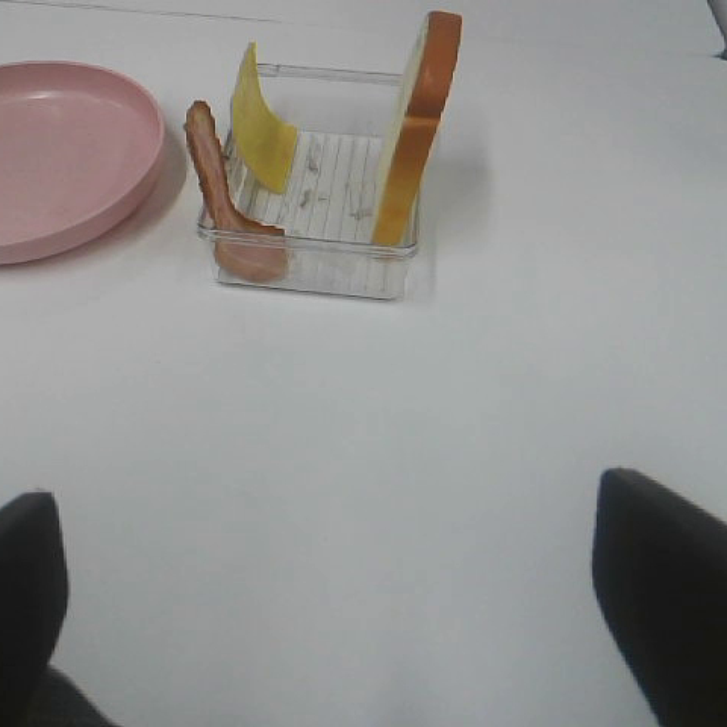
The gripper needs to line up with the bread at [427, 79]; what side-to-side move does that take? -> right: 6.6 centimetres
How far in front of the end effector tip, along its axis, is the bread at [427, 79]? -> about 33.5 centimetres
